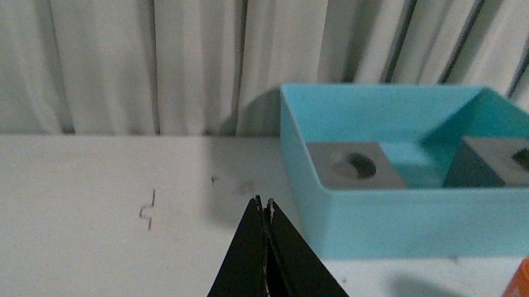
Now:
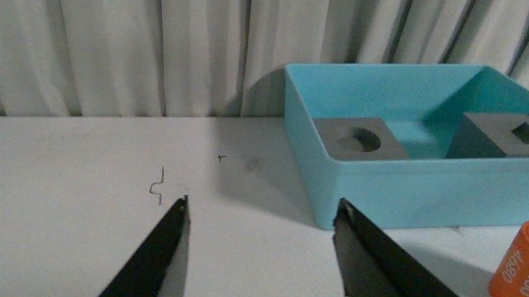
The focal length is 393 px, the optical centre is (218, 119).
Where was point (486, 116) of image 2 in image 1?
[484, 141]
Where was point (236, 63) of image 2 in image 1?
[230, 82]
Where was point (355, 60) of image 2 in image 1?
[353, 77]
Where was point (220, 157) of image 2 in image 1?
[213, 179]
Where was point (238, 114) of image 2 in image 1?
[234, 133]
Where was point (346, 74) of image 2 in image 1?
[342, 96]
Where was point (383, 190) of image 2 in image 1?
[377, 220]
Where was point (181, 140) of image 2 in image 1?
[173, 160]
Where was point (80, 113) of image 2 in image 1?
[73, 130]
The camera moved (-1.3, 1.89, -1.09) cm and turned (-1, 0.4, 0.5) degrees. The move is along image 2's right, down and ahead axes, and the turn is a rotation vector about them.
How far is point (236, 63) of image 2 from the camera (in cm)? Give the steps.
Match in image 1: (230, 82)
Lens distortion: small
Corrected for the turn = (230, 82) rotated by (1, -0.4, -0.5) degrees = (227, 75)
Shift in y = 75 - 63 = 12 px
Pixels from centre = 75 - 119 = -44 px
Depth = (focal length · move down - pixels from centre · move ahead) / shift = (393 · 1.89 - (-44) · (-1.09)) / 12 = (742.77 - 47.96) / 12 = 694.81 / 12 = 57.9 cm
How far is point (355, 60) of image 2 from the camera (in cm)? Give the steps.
Match in image 1: (353, 77)
Lens distortion: small
Corrected for the turn = (353, 77) rotated by (1, -0.4, -0.5) degrees = (350, 69)
Shift in y = 69 - 60 = 9 px, too small to triangulate
Estimated depth ≈ 59.2 cm
